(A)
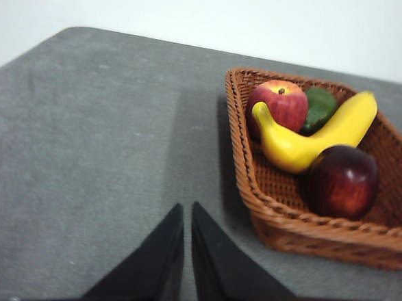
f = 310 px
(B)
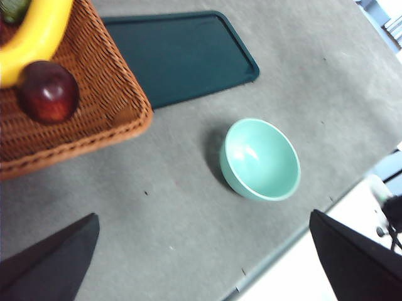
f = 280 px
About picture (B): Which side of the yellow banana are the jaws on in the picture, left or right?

right

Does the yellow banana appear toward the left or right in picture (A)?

right

